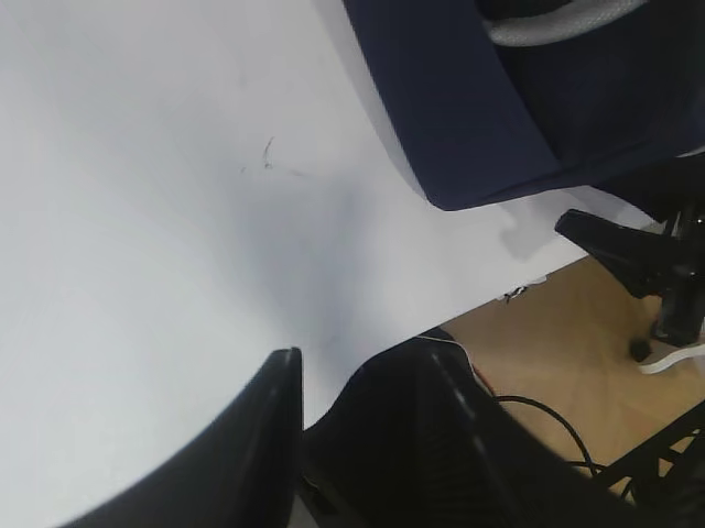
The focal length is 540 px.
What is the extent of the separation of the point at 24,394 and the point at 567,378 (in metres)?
1.200

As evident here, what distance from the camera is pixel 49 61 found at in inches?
12.44

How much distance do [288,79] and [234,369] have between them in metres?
0.194

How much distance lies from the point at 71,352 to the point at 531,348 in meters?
1.097

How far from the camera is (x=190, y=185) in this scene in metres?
0.341

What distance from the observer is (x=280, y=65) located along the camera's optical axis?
14.21 inches

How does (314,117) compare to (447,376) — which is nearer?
(447,376)

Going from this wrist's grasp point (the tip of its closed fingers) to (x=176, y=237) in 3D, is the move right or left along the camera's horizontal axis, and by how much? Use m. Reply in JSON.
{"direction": "left", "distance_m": 0.112}

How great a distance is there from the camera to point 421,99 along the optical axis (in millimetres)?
327

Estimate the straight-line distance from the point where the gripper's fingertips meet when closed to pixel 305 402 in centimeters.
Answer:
25.8

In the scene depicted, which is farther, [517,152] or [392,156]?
[392,156]

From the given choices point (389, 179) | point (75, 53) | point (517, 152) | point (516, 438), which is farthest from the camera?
point (389, 179)

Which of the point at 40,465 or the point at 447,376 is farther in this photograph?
the point at 40,465

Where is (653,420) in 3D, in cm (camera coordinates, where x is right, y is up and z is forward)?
(73.8, -42.8, 134.2)

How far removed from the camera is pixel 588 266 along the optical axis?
1291 millimetres

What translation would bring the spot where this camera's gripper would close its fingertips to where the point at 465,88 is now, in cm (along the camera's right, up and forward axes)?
(5.7, 11.9, 16.7)

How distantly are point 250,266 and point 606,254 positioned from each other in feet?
0.713

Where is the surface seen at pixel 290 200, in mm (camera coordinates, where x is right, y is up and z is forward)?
(-42, 31, 362)

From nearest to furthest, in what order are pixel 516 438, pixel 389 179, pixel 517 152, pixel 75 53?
pixel 516 438 < pixel 517 152 < pixel 75 53 < pixel 389 179

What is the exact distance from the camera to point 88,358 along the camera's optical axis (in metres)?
0.321

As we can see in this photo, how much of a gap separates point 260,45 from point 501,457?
0.334 meters

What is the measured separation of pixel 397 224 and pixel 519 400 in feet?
3.158

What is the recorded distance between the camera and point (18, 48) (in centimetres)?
31.1

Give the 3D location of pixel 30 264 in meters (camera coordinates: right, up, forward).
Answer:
(-0.184, -0.010, 0.311)

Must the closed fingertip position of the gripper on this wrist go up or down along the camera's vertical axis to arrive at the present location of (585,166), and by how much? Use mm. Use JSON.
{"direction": "up", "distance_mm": 73}

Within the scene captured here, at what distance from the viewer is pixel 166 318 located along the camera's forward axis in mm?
336

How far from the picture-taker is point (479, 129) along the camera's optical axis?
291 mm
